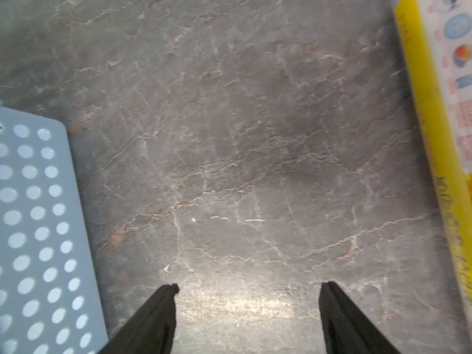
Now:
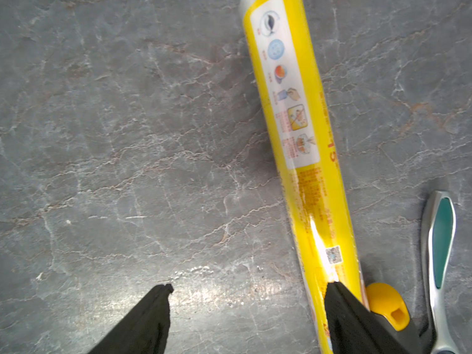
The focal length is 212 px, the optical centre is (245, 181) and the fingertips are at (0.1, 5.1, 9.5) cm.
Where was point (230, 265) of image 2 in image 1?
[357, 283]
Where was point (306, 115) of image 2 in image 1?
out of view
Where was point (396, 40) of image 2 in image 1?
out of view
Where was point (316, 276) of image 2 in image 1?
out of view
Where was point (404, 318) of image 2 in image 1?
out of view
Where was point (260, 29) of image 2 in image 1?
[433, 5]
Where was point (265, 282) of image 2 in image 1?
[401, 310]
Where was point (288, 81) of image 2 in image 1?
out of view
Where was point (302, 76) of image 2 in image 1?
out of view
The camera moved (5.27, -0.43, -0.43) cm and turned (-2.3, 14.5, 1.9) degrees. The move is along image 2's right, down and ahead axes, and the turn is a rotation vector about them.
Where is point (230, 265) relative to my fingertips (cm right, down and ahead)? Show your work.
In image 1: (357, 283)
Lens distortion: small
With the camera's turn undone = (357, 283) rotated by (2.3, -14.5, -1.9) degrees = (297, 261)
Disparity in x = 297 - 230 = 67 px
Pixels from centre = 297 - 245 = 52 px
Depth = (focal length × move right - pixels from centre × move ahead) / disparity = (212 × 5.27 - 52 × (-0.43)) / 67 = (1117.24 - (-22.36)) / 67 = 1139.6 / 67 = 17.0 cm
Right of the camera ≈ -1.2 cm
Down from the camera ≈ 6.3 cm
From the fingertips = (right, down, depth) - fingertips = (-1.2, 6.3, 17.0) - (0.1, 5.1, 9.5) = (-1.3, 1.2, 7.5) cm
Is that point where the fingertips would close? no
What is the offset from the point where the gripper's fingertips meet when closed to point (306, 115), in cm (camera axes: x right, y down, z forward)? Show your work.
In image 1: out of view, so can't triangulate
Estimated depth ≈ 12.5 cm
Right of the camera ≈ 3.6 cm
Down from the camera ≈ -3.6 cm
From the fingertips = (right, down, depth) - fingertips = (3.6, -3.6, 12.5) - (0.1, 5.1, 9.5) = (3.5, -8.7, 3.0) cm
Is that point where the fingertips would close? no
